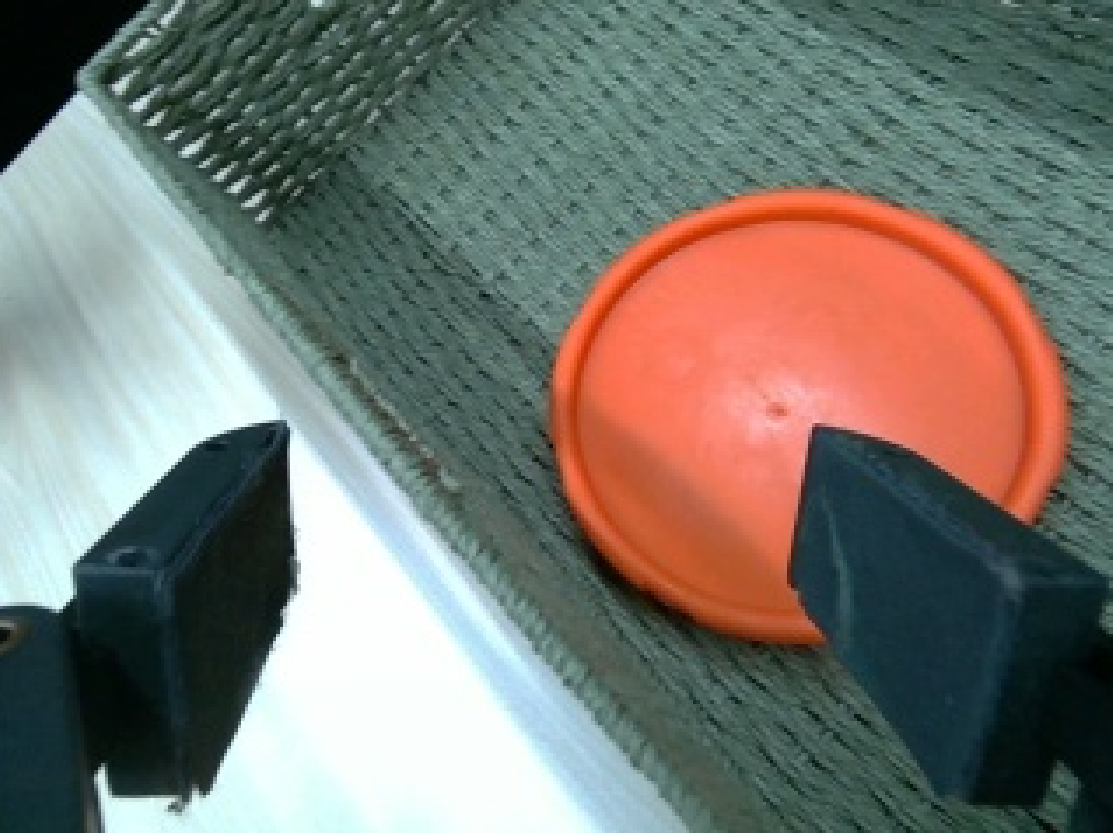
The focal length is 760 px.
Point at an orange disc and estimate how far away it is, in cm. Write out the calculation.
Position in the image: (796, 397)
Edge pixels: (581, 525), (1013, 280)
Size in pixels = √((1013 - 581)² + (525 - 280)²) = 497 px
Actual size ≈ 15.1 cm
Depth = focal length × actual size / size in pixels = 760 × 15.1 / 497 = 23.1 cm
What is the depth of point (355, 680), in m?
0.29
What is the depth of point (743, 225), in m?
0.27
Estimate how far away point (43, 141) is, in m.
0.50
